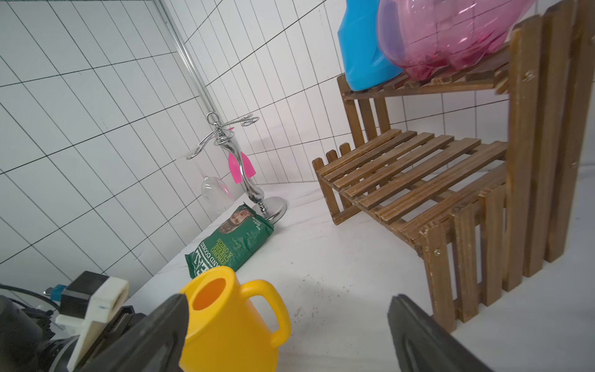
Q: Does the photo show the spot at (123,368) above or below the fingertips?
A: In the photo, the spot at (123,368) is below the fingertips.
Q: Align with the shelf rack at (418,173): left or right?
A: It's right for the shelf rack at (418,173).
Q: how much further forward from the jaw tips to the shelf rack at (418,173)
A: Around 22.9 centimetres to go.
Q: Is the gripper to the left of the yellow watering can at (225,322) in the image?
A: No
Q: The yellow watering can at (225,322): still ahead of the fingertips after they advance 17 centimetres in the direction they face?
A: No
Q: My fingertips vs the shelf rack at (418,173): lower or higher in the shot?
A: In the shot, the fingertips appear lower than the shelf rack at (418,173).
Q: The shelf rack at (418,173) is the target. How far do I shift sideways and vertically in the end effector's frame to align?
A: It's 19.4 centimetres to the right and 3.7 centimetres down in the gripper's frame.
